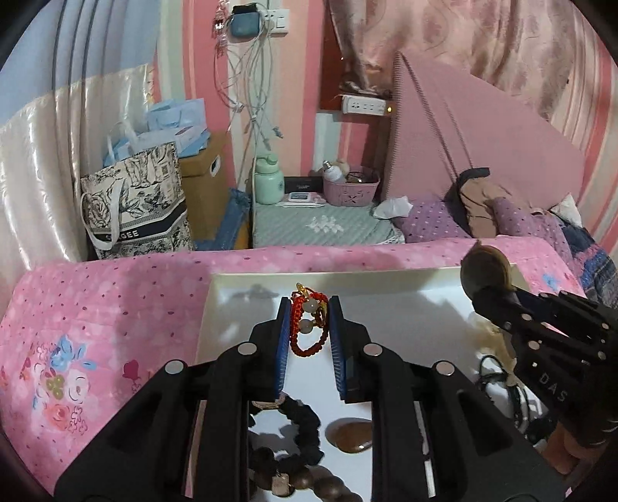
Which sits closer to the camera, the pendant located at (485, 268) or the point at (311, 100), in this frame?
The pendant located at (485, 268).
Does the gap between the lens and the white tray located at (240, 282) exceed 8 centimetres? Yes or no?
Yes.
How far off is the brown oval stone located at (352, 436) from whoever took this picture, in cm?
11.9 centimetres.
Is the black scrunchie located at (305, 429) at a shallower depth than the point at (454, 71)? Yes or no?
Yes.
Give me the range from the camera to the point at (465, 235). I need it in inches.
26.5 inches.
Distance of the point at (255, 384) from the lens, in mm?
63 millimetres.
